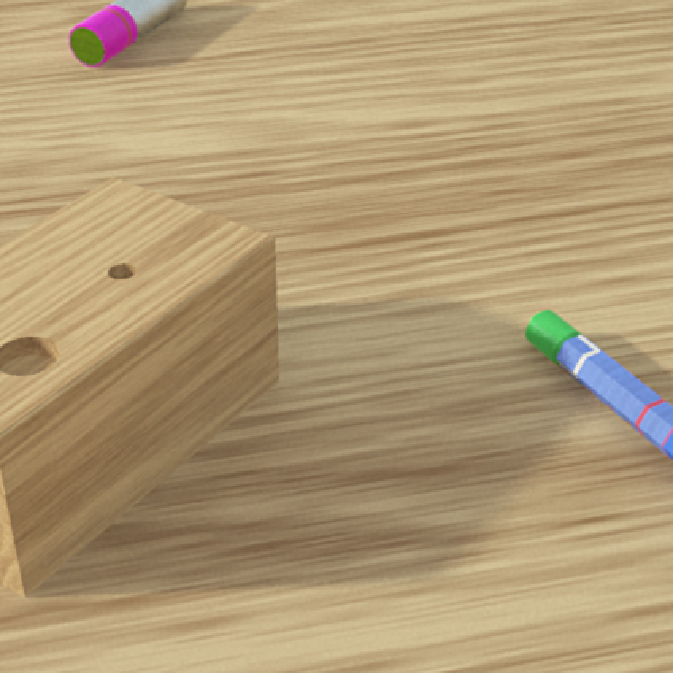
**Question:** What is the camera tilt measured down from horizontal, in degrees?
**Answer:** approx. 36°

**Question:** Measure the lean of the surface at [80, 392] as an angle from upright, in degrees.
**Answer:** approx. 0°

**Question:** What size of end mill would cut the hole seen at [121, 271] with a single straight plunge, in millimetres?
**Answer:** approx. 6 millimeters

